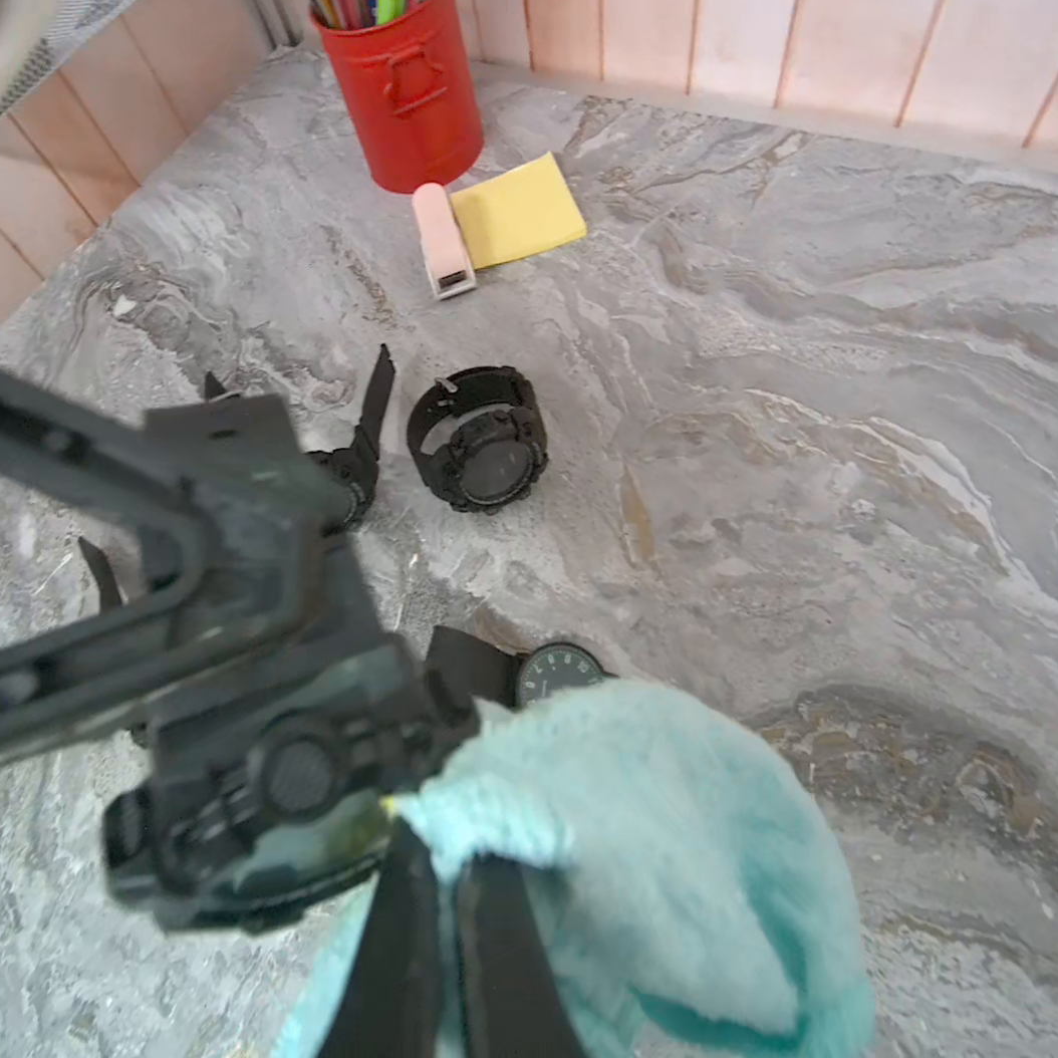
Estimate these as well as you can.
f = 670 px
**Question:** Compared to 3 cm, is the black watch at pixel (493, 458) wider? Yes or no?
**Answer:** Yes.

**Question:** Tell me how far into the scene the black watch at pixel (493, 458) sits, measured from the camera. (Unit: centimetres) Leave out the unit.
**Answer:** 33.0

